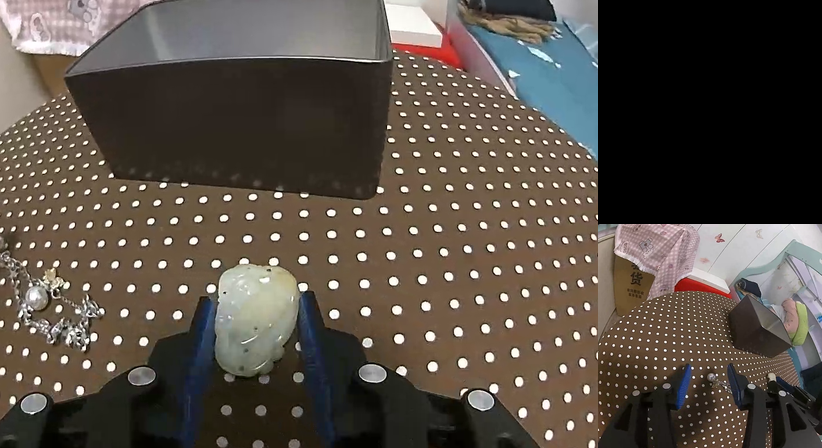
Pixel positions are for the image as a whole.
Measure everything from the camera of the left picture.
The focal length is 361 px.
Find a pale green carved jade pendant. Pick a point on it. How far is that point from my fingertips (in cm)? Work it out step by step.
Where the fingertips would meet: at (256, 321), depth ≈ 12.9 cm
Pale green carved jade pendant: at (256, 318), depth ≈ 11.9 cm
Forward = object depth - fingertip depth = 11.9 - 12.9 = -1.0 cm
Right of the fingertips ≈ 0.0 cm
Down from the fingertips ≈ -0.4 cm
Straight-line distance = √(forward² + right² + down²) = √((-1.0)² + 0.0² + (-0.4)²) = 1.1 cm
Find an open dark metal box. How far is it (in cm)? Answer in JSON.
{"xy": [243, 113], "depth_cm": 13.7}
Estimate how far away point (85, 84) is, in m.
0.140
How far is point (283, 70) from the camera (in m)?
0.116
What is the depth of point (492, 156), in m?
0.164
